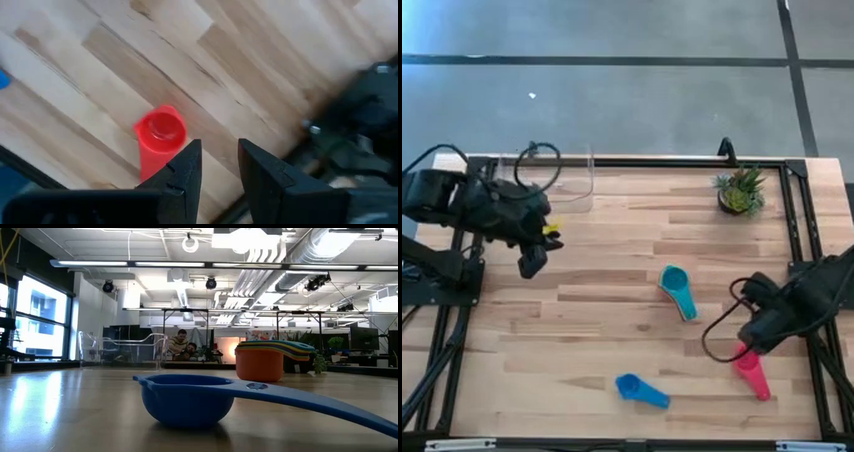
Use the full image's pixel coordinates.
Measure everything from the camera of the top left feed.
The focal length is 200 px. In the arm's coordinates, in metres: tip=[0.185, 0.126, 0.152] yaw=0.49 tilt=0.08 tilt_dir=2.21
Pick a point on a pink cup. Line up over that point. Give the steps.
Pink cup: pixel (160, 132)
Spot straight below the gripper: (212, 91)
Gap right in the image: about -0.068 m
Gap up in the image: about -0.051 m
Image right, in the arm's axes = (cos(yaw), sin(yaw)) = (cos(0.49), sin(0.49)) = (0.882, 0.471)
Image up, in the arm's axes = (-sin(yaw), cos(yaw)) = (-0.471, 0.882)
Move = gap right * image right + gap up * image up = -0.068 * (0.882, 0.471) + (-0.051) * (-0.471, 0.882) = (-0.036, -0.077) m
New position = tip + move = (0.185, 0.126) + (-0.036, -0.077) = (0.149, 0.049) m
Distance to move = sqrt((-0.036)^2 + (-0.077)^2) = 0.085 m
Lined up before moving (within 0.02 m)? 0.085 >= 0.02, so no
